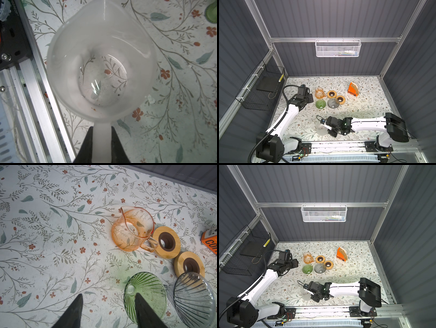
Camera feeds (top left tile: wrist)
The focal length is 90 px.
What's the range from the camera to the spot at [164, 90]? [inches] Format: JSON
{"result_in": 6.0}

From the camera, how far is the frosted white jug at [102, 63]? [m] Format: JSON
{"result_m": 0.151}

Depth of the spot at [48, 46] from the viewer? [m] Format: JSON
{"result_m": 0.151}

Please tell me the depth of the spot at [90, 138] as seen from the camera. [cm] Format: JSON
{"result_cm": 7.6}

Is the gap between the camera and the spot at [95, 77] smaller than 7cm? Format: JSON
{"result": false}

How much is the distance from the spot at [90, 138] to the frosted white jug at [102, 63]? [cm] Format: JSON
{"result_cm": 10.4}

